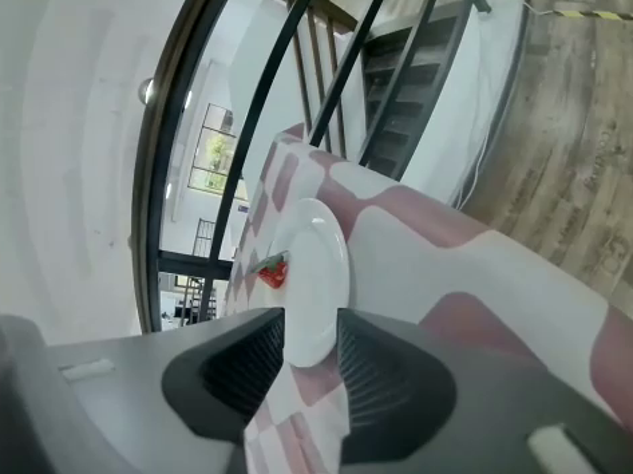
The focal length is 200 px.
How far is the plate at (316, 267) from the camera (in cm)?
18.4
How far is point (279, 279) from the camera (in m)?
0.228
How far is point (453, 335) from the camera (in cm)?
7.1
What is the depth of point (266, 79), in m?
0.440
